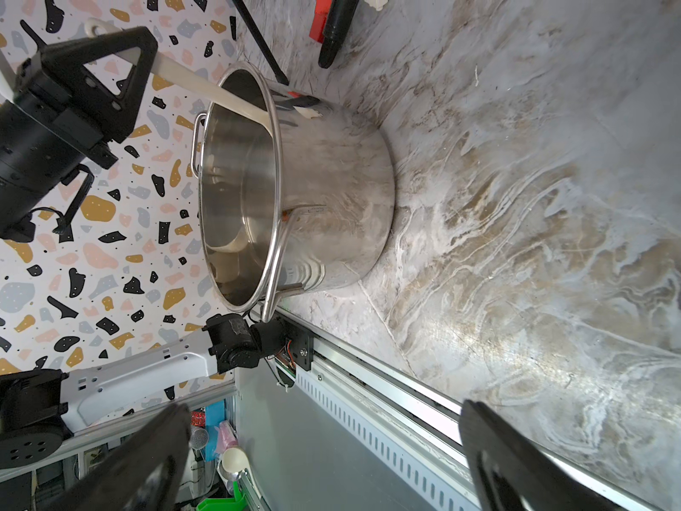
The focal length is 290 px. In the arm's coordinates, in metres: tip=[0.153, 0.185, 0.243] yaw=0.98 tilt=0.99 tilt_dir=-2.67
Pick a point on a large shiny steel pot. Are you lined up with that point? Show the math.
Large shiny steel pot: pixel (295, 194)
Going straight down, the gripper lands at: (556, 314)
Offset right in the image ≈ -0.148 m
Offset up in the image ≈ 0.093 m
Image right, in the arm's axes = (cos(yaw), sin(yaw)) = (cos(0.98), sin(0.98)) = (0.557, 0.830)
Image up, in the arm's axes = (-sin(yaw), cos(yaw)) = (-0.830, 0.557)
Move = offset right * image right + offset up * image up = -0.148 * (0.557, 0.830) + 0.093 * (-0.830, 0.557) = (-0.160, -0.071) m
Target = tip + move = (0.153, 0.185) + (-0.160, -0.071) = (-0.007, 0.114) m
Distance to move = sqrt((-0.160)^2 + (-0.071)^2) = 0.175 m
Lined up (within 0.02 m)? 0.175 >= 0.02, so no
